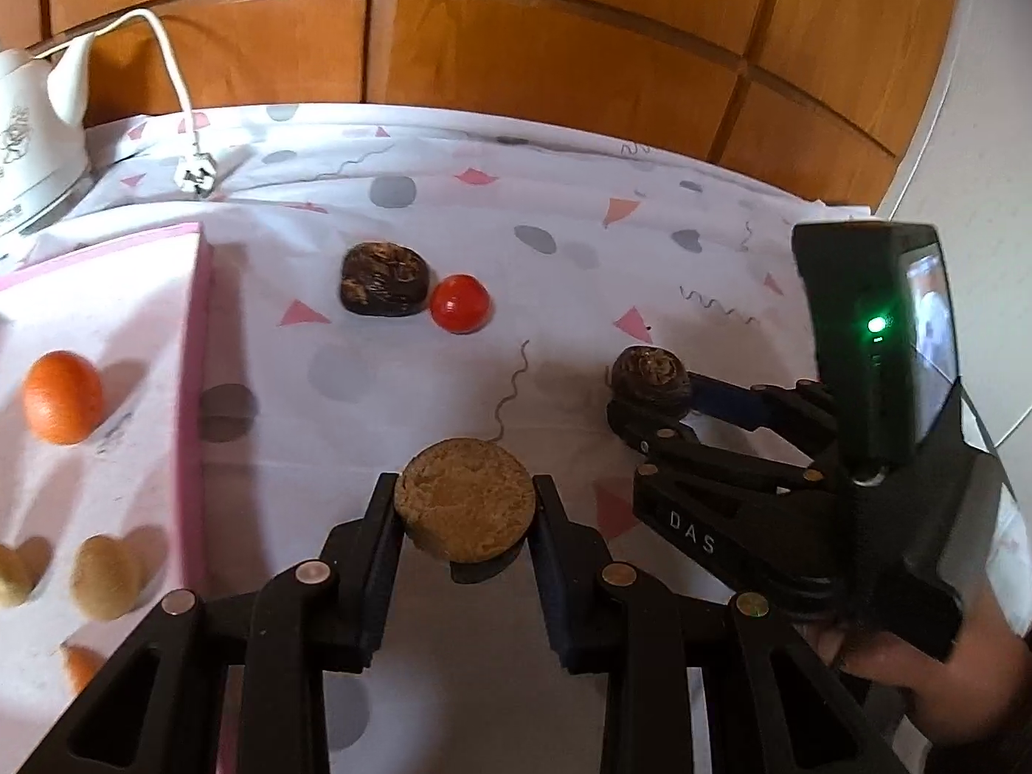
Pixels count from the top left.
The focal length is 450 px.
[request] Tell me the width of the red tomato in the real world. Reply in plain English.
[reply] Approximately 3.0 cm.
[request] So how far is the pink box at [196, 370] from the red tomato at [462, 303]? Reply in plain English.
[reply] About 12.3 cm.
